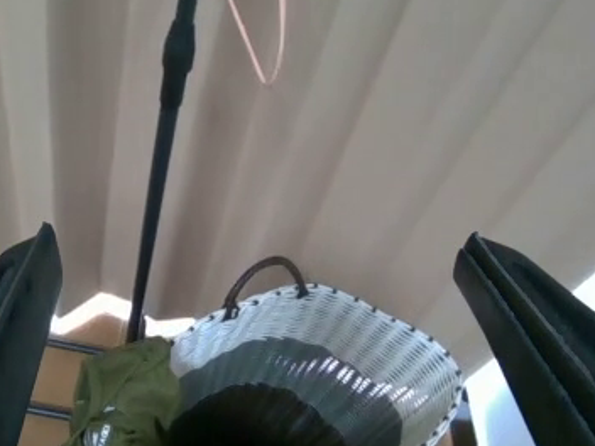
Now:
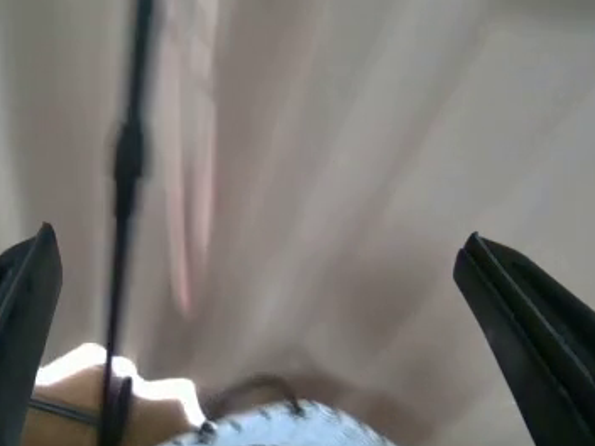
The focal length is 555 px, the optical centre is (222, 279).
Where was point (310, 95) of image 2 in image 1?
[290, 14]
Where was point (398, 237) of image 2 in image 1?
[366, 140]
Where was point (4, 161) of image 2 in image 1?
[35, 100]
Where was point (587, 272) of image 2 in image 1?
[519, 158]
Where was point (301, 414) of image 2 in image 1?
[307, 297]
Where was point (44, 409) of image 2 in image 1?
[67, 349]
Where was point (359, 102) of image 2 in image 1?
[328, 17]
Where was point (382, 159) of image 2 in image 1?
[349, 67]
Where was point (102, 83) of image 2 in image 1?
[123, 18]
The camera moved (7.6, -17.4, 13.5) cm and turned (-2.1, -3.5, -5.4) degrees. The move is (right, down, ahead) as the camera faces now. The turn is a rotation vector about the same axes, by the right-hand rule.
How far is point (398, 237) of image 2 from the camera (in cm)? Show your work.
In image 1: (366, 140)
Lens distortion: small
With the camera's turn undone = (366, 140) rotated by (2.1, 3.5, 5.4) degrees = (418, 132)
Shift in y = 132 - 237 = -105 px
Pixels from centre = 132 - 279 = -147 px
Depth = (focal length × move down - pixels from centre × move ahead) / shift = (555 × (-17.4) - (-147) × 13.5) / (-105) = (-9657 - (-1984.5)) / (-105) = -7672.5 / (-105) = 73.1 cm
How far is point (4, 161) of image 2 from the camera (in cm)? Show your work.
In image 1: (35, 100)
Lens distortion: small
With the camera's turn undone = (35, 100) rotated by (2.1, 3.5, 5.4) degrees = (88, 65)
Shift in y = 65 - 161 = -96 px
Pixels from centre = 65 - 279 = -214 px
Depth = (focal length × move down - pixels from centre × move ahead) / shift = (555 × (-17.4) - (-214) × 13.5) / (-96) = (-9657 - (-2889)) / (-96) = -6768 / (-96) = 70.5 cm
